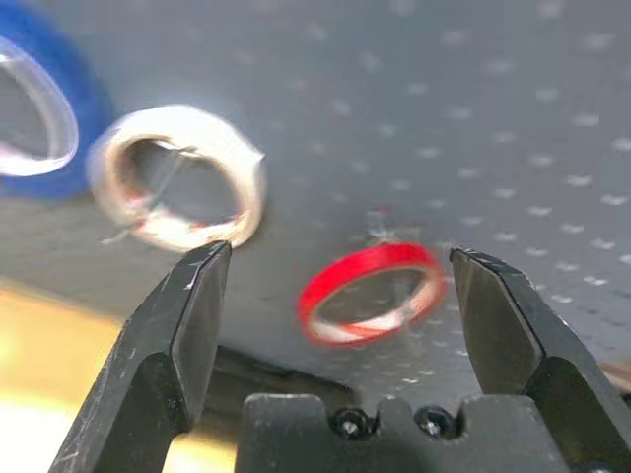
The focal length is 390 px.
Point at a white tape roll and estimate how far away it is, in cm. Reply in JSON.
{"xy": [180, 127], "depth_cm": 19.0}
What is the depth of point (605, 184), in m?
0.208
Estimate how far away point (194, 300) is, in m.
0.092
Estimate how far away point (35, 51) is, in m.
0.173
